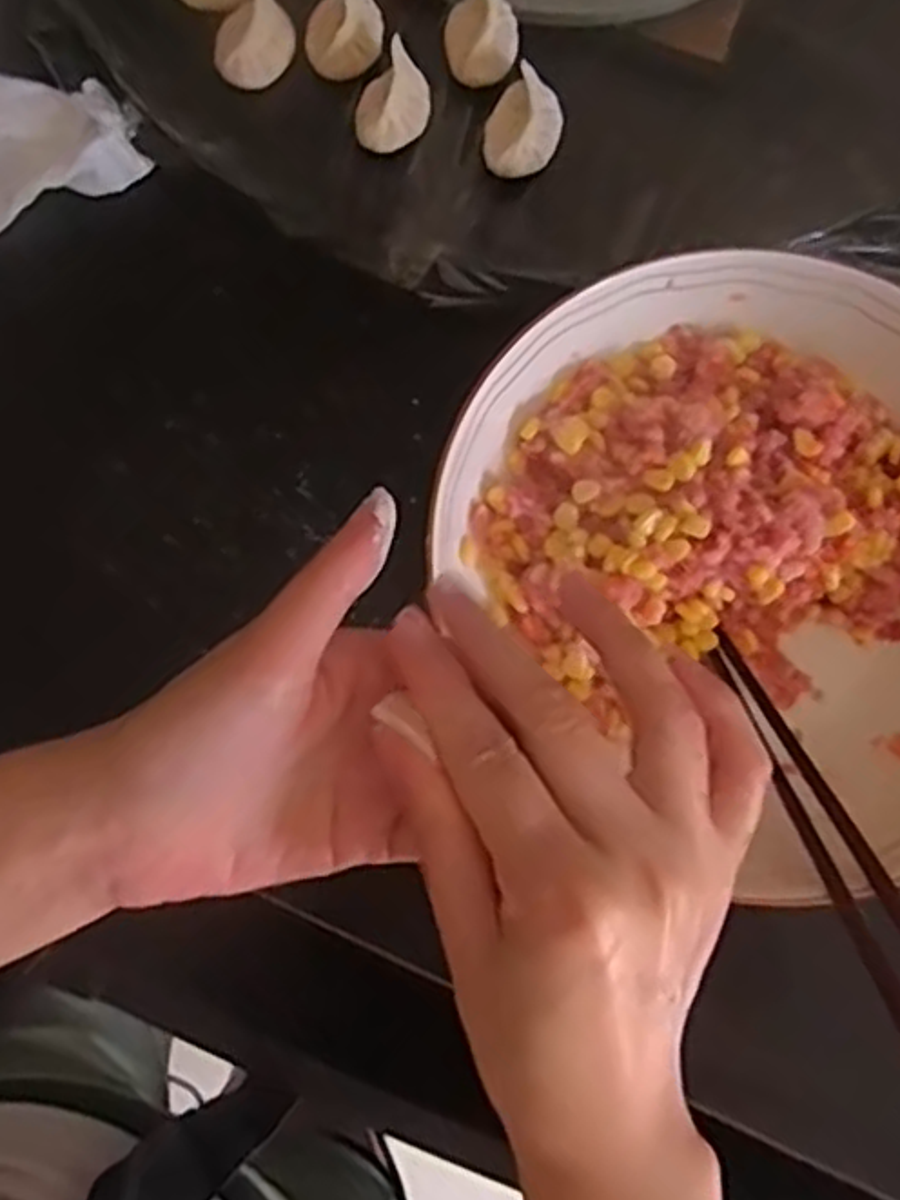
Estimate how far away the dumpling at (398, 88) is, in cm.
49.4
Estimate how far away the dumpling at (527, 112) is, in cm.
49.2
